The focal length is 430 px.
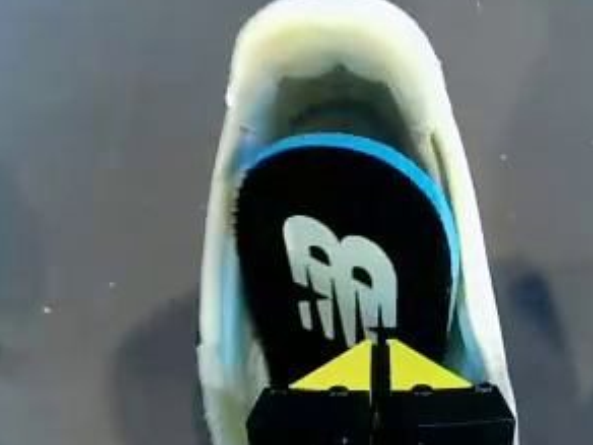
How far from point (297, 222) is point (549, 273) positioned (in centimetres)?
14.3

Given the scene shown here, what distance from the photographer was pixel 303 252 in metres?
0.11

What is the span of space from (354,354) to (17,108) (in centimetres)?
24.1

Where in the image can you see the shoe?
[338,59]

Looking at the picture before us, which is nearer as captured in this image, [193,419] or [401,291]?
[401,291]

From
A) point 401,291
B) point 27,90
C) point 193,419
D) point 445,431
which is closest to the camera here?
point 445,431

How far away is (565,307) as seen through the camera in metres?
0.18

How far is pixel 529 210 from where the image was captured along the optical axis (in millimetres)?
182

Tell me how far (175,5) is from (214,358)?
0.19m

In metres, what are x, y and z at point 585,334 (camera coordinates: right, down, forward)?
(0.140, 0.061, 0.174)

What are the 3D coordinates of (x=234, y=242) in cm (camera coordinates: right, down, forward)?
(-1.6, 0.5, 11.3)

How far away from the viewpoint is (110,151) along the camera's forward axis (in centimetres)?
20.7

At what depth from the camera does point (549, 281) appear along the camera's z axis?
179mm

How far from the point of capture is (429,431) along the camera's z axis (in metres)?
0.07

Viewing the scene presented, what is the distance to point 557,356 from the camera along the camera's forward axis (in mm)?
176

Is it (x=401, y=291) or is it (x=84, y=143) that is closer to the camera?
(x=401, y=291)

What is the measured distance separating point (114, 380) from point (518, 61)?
0.872ft

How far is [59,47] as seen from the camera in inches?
8.52
